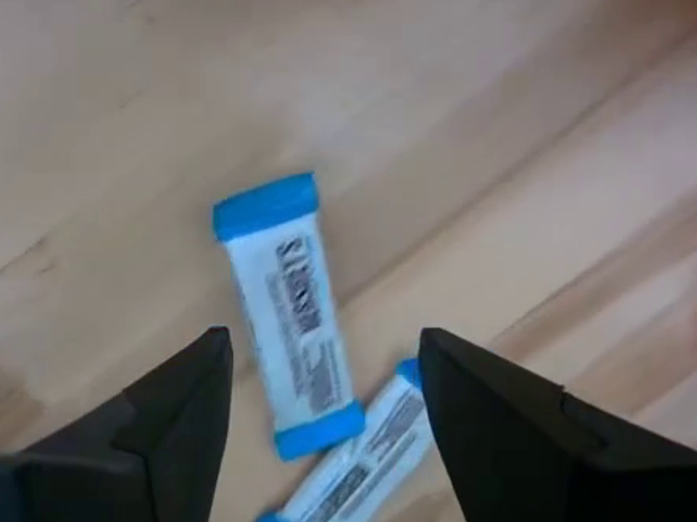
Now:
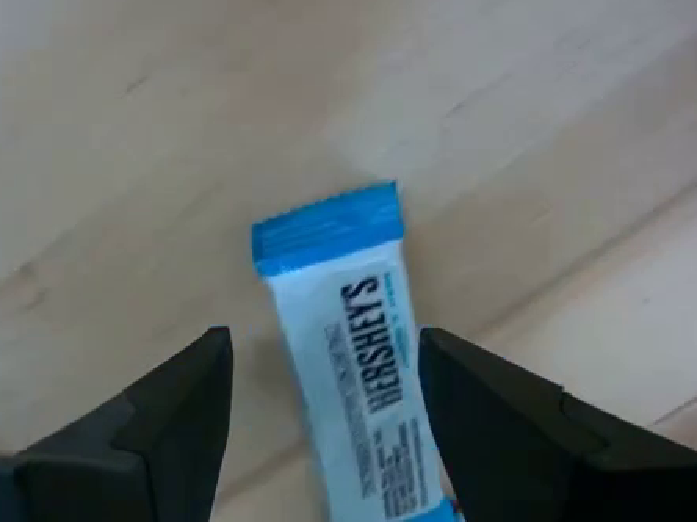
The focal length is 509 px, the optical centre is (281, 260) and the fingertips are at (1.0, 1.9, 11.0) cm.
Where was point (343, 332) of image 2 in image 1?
[278, 278]
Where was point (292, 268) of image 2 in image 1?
[241, 235]
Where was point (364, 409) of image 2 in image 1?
[295, 334]
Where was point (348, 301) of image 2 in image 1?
[281, 257]
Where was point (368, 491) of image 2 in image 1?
[300, 393]
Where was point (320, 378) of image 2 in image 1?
[264, 312]
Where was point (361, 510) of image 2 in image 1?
[295, 409]
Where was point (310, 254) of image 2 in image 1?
[253, 225]
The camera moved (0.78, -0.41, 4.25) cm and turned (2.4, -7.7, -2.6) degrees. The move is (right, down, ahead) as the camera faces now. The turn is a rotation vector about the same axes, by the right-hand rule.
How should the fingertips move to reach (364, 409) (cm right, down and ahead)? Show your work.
Match in image 1: (295, 334)
Lens distortion: small
With the camera's turn undone = (295, 334) rotated by (-2.4, 7.7, 2.6) degrees = (361, 359)
Shift in y = 359 - 409 = -50 px
Pixels from centre = 359 - 260 = 99 px
Depth = (focal length * move down - pixels from centre * move ahead) / shift = (509 * (-0.41) - 99 * 4.25) / (-50) = (-208.69 - 420.75) / (-50) = -629.44 / (-50) = 12.6 cm
Right of the camera = (x - centre x) * depth / focal length = (364 - 281) * 12.6 / 509 = 2.1 cm
Down from the camera = (y - centre y) * depth / focal length = (409 - 260) * 12.6 / 509 = 3.7 cm
Offset = (right, down, depth) - fingertips = (2.1, 3.7, 12.6) - (1.0, 1.9, 11.0) = (1.1, 1.8, 1.6) cm
Is that point where the fingertips would close? no
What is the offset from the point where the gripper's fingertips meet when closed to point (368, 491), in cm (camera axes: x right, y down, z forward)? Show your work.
Match in image 1: (300, 393)
Lens distortion: small
With the camera's turn undone = (300, 393) rotated by (-2.4, 7.7, 2.6) degrees = (363, 420)
Shift in y = 420 - 491 = -71 px
Pixels from centre = 420 - 260 = 160 px
Depth = (focal length * move down - pixels from centre * move ahead) / shift = (509 * (-0.41) - 160 * 4.25) / (-71) = (-208.69 - 680) / (-71) = -888.69 / (-71) = 12.5 cm
Right of the camera = (x - centre x) * depth / focal length = (368 - 281) * 12.5 / 509 = 2.1 cm
Down from the camera = (y - centre y) * depth / focal length = (491 - 260) * 12.5 / 509 = 5.7 cm
Offset = (right, down, depth) - fingertips = (2.1, 5.7, 12.5) - (1.0, 1.9, 11.0) = (1.1, 3.8, 1.5) cm
Is that point where the fingertips would close? no
